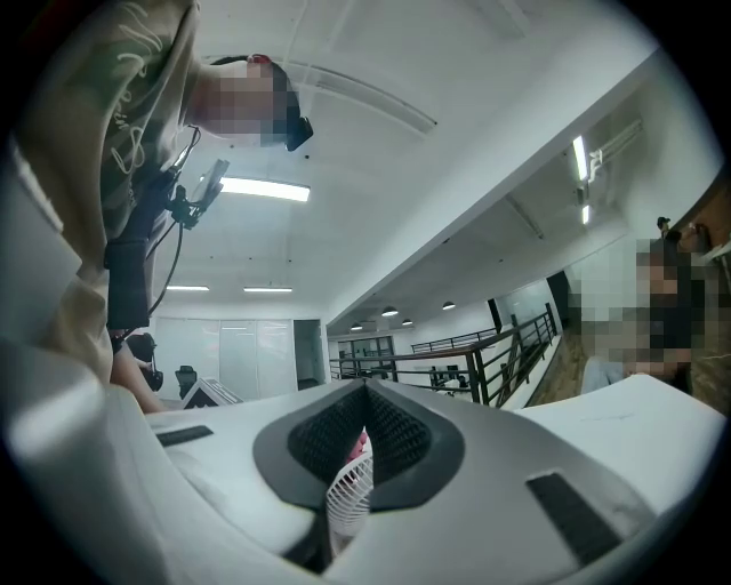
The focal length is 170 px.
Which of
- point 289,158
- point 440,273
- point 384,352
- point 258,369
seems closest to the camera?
point 289,158

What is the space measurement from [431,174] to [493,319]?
21.529 feet

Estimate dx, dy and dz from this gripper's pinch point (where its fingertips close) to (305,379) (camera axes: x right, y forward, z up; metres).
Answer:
(-2.041, 5.270, -3.112)

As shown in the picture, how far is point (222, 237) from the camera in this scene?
300.6cm

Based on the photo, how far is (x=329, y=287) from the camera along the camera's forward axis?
5.23 metres

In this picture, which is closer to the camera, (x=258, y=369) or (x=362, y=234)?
(x=362, y=234)

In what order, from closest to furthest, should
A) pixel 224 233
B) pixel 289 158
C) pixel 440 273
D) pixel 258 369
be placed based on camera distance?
pixel 289 158 < pixel 224 233 < pixel 258 369 < pixel 440 273

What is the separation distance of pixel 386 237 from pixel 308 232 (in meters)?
1.88

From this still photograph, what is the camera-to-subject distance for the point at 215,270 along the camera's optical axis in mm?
3924

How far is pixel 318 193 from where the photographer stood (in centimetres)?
260.7

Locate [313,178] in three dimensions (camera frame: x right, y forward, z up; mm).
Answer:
(-786, 2324, 1703)

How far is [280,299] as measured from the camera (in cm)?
494.4

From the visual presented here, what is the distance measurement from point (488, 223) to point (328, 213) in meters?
3.65

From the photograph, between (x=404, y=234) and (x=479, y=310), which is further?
(x=479, y=310)

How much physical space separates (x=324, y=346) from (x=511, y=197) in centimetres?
608.6

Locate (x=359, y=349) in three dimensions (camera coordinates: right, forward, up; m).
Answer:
(-0.239, 7.514, -2.727)

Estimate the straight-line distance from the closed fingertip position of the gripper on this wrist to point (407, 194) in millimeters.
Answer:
2401

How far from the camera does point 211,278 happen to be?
4.03 m

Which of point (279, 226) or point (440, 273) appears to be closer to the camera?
point (279, 226)

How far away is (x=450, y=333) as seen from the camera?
23.093ft

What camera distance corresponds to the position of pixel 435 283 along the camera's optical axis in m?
6.22

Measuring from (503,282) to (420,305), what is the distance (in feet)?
11.80

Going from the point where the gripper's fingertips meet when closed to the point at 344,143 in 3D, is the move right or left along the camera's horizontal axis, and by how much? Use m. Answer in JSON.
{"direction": "left", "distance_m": 0.261}

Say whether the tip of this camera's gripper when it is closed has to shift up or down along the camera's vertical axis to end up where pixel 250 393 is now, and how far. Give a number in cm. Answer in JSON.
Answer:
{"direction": "down", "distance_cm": 281.6}

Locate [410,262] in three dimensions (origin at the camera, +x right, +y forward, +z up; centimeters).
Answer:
(60.0, 217.1, 34.8)

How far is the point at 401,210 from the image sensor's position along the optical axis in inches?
85.40

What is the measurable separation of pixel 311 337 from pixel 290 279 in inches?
86.75
